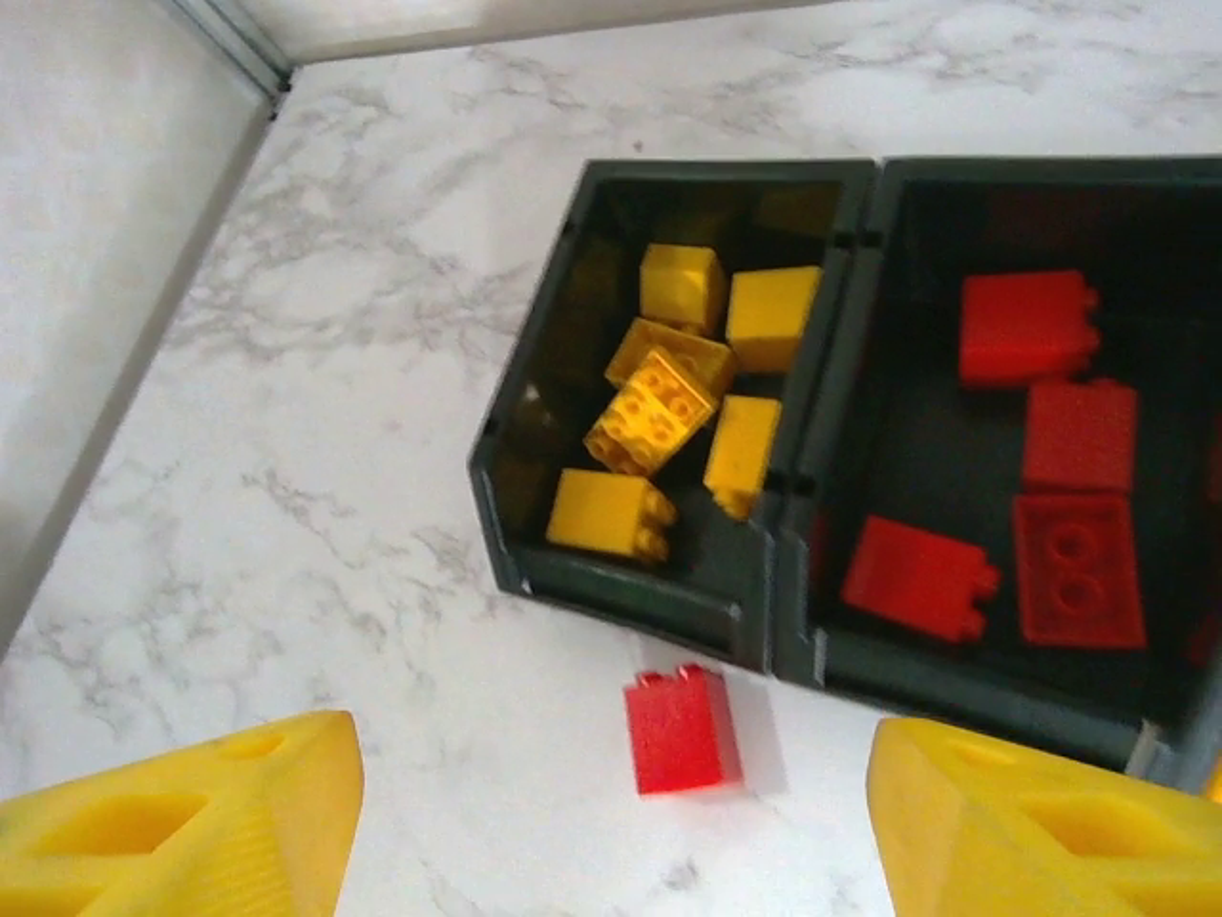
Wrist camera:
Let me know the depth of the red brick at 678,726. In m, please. Its depth is about 0.267 meters.
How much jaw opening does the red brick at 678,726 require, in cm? Something like 3.8 centimeters.
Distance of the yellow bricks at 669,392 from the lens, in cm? 29.9 centimeters or so.
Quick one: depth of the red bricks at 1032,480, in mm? Roughly 261 millimeters from the viewpoint.
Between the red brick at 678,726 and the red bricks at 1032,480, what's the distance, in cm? Just about 15.1 centimeters.
